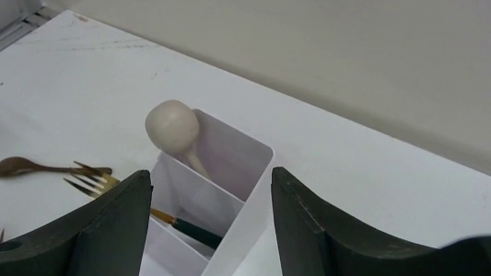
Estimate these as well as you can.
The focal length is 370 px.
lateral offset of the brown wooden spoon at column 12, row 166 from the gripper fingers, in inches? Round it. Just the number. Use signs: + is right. -11
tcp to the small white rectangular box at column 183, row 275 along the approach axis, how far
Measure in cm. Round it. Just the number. 4
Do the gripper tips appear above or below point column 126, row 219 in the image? above
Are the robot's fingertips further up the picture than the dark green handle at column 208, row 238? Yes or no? yes
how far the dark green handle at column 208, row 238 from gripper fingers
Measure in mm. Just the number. 224
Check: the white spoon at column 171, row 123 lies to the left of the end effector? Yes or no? yes
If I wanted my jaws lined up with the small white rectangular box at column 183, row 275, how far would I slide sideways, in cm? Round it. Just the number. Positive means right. -3
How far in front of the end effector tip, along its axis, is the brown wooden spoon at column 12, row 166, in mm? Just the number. 184
